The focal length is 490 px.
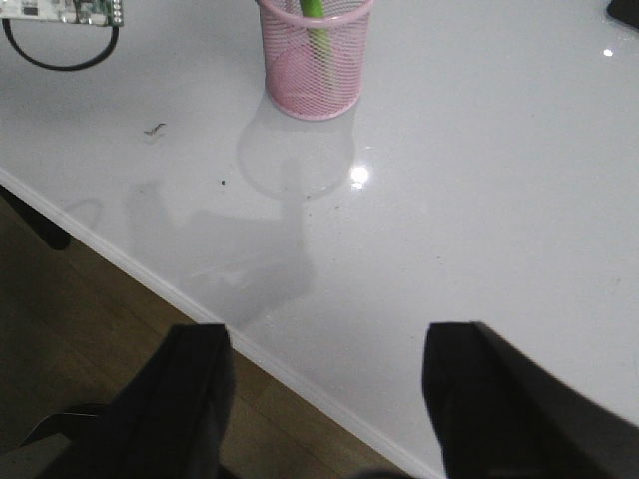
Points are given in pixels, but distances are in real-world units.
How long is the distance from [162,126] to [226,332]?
0.323 meters

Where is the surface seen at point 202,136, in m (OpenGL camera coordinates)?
(-0.090, 0.073, -0.389)

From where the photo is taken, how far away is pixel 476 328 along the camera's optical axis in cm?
10.4

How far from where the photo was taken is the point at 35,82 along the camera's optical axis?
1.345ft

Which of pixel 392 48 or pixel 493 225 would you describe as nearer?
pixel 493 225

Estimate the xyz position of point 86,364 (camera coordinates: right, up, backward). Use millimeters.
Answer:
(-495, -294, -1067)

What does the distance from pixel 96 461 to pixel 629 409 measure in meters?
0.330

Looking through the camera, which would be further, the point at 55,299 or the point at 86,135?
the point at 55,299

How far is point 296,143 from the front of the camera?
388 millimetres

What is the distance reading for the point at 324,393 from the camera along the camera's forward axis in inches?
11.91

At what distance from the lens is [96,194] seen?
1.192 feet

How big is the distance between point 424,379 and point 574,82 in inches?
15.71

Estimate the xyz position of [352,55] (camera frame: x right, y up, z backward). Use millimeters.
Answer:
(26, 123, -352)

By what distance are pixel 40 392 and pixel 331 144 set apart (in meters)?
0.971

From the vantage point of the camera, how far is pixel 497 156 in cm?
38.6

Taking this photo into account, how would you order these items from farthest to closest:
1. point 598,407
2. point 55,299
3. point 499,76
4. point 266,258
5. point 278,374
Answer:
point 55,299 > point 499,76 > point 266,258 > point 278,374 > point 598,407

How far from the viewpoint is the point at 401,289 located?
33.4 centimetres

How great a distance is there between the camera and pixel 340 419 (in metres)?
0.297

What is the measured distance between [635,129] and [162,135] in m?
0.379

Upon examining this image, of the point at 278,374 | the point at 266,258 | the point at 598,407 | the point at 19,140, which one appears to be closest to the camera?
the point at 598,407

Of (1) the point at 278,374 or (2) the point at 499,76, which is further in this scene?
(2) the point at 499,76

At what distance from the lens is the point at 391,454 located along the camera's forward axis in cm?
28.9

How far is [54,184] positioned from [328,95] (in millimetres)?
215
